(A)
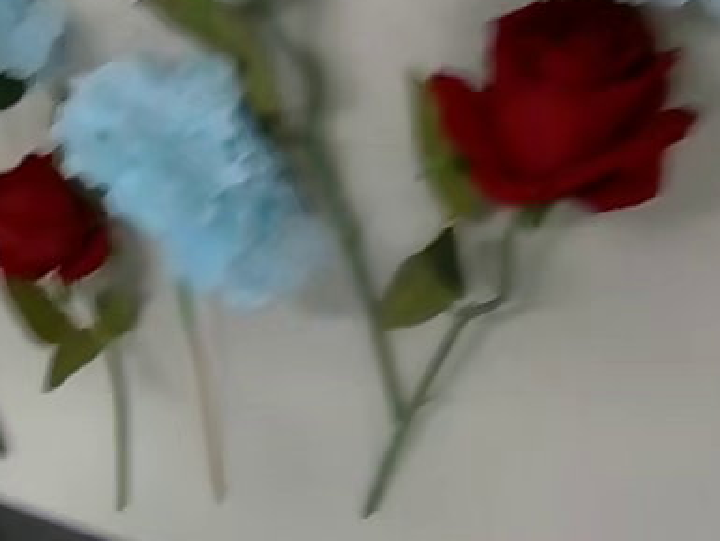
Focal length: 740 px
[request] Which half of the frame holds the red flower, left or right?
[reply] left
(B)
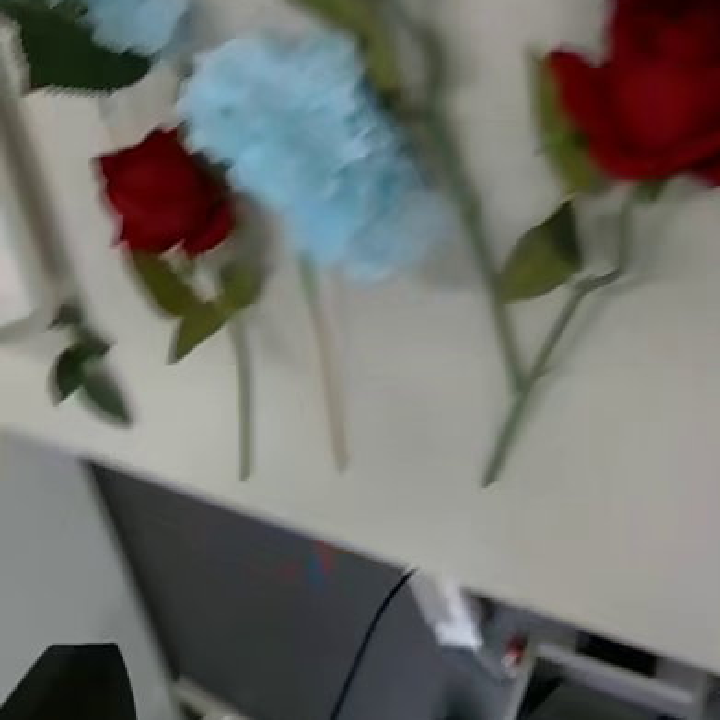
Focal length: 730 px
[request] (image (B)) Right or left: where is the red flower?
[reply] left
